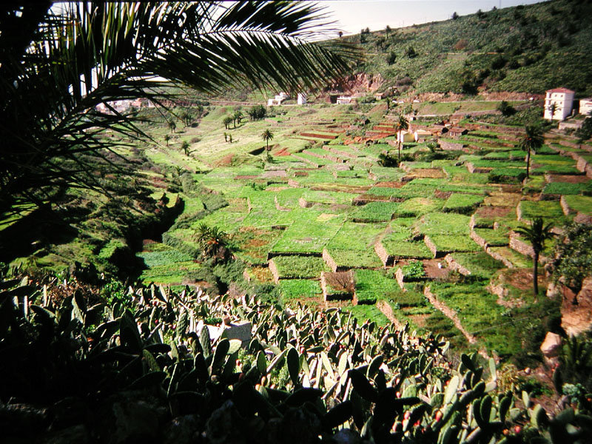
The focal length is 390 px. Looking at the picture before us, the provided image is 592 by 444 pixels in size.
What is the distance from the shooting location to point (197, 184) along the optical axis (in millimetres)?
42094

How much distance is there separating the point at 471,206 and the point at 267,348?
2500cm

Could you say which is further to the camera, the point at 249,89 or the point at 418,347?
the point at 418,347

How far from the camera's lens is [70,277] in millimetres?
9281

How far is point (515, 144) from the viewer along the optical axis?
128 ft

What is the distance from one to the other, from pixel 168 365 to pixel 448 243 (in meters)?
20.7

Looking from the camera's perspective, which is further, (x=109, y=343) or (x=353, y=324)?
(x=353, y=324)

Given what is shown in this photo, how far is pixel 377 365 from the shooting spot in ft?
11.5

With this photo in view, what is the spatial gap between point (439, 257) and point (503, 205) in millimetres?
8772

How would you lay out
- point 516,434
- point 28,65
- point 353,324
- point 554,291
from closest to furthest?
point 28,65 → point 516,434 → point 353,324 → point 554,291

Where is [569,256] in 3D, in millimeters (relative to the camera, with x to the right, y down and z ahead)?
(11082, 1395, 15844)

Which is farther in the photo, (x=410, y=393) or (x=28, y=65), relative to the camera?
(x=410, y=393)

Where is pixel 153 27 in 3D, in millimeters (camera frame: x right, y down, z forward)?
(-760, -1037, 2086)

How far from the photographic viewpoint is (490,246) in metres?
20.3

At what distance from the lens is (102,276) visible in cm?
1163

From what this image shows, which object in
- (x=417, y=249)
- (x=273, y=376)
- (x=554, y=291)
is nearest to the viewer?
(x=273, y=376)

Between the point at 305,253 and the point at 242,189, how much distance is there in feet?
59.2

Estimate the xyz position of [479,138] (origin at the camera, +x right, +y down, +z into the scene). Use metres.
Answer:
(20.27, -9.26, 43.09)

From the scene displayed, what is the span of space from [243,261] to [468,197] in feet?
55.0

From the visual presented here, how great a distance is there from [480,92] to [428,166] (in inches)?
931

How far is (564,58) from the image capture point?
46750 mm

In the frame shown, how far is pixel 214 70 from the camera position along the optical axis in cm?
223

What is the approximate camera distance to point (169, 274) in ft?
72.8
